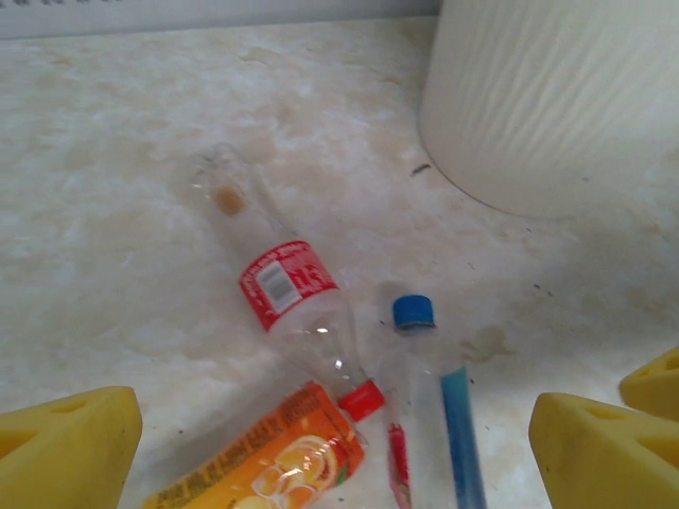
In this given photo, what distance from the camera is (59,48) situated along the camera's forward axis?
1.538 feet

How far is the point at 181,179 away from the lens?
0.396 meters

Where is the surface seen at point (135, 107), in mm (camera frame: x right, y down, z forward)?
(-207, -158, 435)

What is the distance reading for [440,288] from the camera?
359mm

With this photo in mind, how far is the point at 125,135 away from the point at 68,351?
22.0 centimetres

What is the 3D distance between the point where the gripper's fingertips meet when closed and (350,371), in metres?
0.202

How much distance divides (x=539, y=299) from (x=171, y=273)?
31.6 cm

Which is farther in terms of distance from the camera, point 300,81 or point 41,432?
point 300,81

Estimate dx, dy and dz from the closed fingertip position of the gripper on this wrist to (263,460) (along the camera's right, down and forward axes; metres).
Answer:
(-0.040, 0.081, 0.142)

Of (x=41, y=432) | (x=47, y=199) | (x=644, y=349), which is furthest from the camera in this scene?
(x=47, y=199)

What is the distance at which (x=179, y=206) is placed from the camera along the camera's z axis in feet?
1.254

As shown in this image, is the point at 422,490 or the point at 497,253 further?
the point at 497,253

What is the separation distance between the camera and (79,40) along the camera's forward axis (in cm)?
47.6

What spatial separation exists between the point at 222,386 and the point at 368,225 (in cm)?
18.6

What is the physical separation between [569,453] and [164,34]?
1.853 feet

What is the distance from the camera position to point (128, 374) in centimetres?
31.1

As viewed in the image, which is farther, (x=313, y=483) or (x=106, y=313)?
(x=106, y=313)

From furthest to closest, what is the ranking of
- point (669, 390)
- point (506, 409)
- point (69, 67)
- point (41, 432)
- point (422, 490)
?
point (69, 67), point (506, 409), point (422, 490), point (669, 390), point (41, 432)

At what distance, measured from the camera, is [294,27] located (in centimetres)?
51.0

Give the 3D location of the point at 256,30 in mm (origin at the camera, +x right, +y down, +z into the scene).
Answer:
(-92, -276, 502)

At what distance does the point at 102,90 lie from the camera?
44.4 centimetres

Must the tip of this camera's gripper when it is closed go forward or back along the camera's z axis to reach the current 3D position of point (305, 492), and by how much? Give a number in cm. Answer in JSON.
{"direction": "forward", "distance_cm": 14.2}

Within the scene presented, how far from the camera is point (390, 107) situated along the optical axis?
45.5cm

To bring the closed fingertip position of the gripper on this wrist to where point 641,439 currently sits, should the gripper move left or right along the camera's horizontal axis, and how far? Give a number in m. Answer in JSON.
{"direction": "right", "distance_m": 0.051}

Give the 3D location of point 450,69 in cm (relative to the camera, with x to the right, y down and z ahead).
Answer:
(9.6, -15.4, 33.9)

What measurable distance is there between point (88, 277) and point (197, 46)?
0.987ft

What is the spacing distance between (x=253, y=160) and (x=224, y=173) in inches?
1.22
